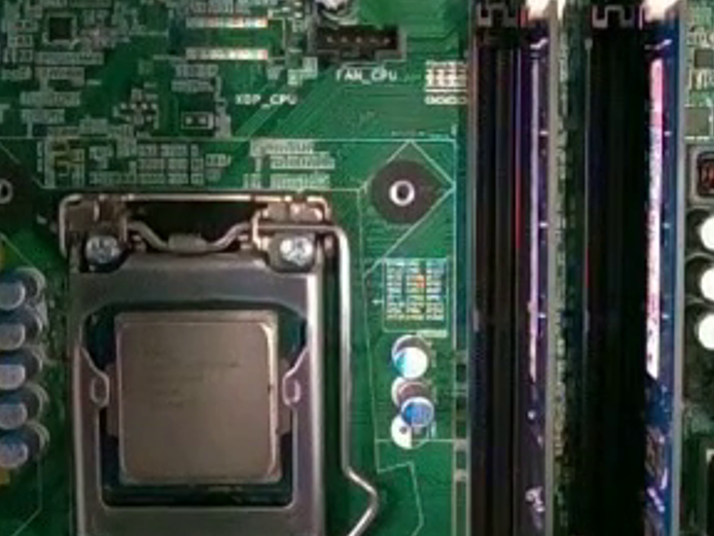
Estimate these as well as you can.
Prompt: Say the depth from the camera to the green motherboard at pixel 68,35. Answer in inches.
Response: About 7.4 inches from the camera.

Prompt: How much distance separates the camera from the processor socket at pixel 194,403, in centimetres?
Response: The depth is 18.7 centimetres.

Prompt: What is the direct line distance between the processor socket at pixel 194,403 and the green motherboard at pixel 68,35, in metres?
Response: About 0.072 metres.

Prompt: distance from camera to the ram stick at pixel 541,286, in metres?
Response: Approximately 0.177 metres.

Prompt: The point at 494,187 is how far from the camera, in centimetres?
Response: 17.9 centimetres.

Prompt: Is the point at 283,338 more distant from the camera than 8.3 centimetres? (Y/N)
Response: Y

